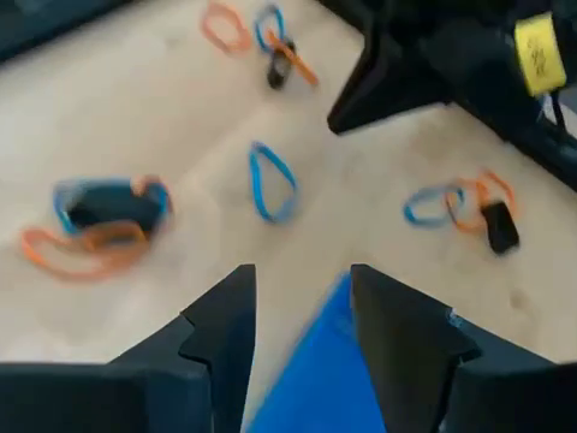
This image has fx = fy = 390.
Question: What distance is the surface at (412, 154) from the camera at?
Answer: 420 mm.

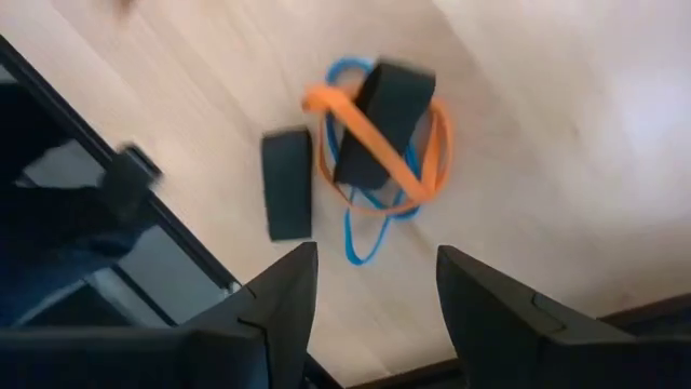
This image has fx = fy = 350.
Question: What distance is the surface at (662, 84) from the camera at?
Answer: 115 mm.

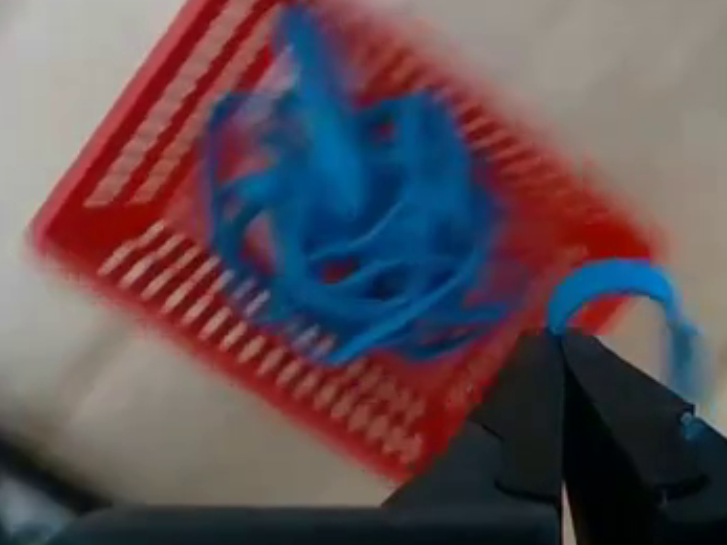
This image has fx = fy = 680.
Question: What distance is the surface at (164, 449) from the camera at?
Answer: 286 mm.

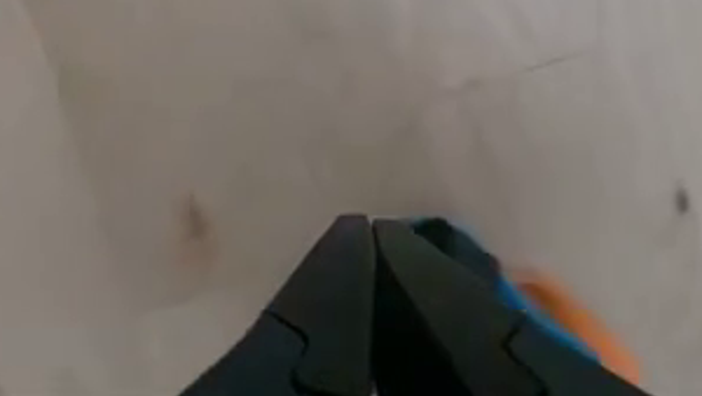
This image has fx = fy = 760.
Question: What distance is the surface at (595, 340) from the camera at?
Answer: 212 mm.

